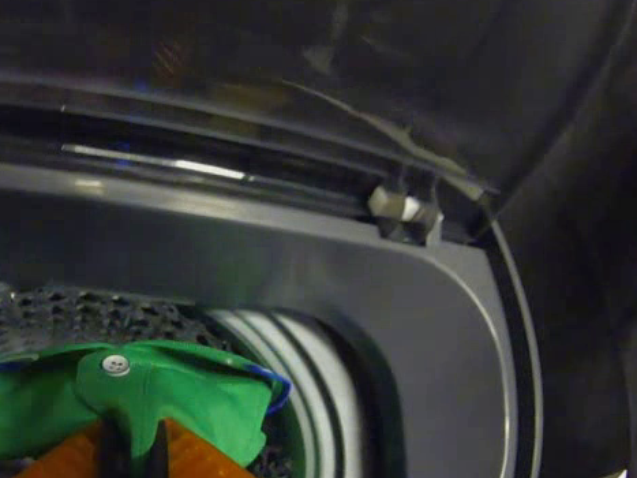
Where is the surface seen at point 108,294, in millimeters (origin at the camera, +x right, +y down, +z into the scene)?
(-97, 30, 190)

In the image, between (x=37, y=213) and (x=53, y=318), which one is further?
(x=53, y=318)

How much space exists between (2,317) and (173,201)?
10.9cm

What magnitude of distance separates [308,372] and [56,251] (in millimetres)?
151

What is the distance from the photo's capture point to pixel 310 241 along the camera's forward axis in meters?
0.182

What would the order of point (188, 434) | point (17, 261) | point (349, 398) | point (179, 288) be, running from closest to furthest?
point (188, 434), point (17, 261), point (179, 288), point (349, 398)

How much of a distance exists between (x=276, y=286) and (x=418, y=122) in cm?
11.2

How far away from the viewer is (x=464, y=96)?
0.197 metres

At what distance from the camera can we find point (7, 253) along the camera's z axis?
0.147 meters

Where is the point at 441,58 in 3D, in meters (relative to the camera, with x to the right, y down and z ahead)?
(0.061, -0.086, 0.177)

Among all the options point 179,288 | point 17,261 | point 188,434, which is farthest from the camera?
point 179,288

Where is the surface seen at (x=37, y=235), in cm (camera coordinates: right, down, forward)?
(-10.4, -0.2, 14.4)

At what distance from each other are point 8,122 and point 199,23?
0.284 ft

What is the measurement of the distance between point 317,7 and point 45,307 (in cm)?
19.1

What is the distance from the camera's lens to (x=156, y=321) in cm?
20.1

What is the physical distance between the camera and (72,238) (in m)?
0.150

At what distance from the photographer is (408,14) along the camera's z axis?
0.156 meters

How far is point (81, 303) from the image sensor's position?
0.186m

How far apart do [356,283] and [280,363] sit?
2.57 inches

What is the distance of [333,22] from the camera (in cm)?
15.5

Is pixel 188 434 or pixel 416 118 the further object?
pixel 416 118

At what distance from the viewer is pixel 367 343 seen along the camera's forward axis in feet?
0.797
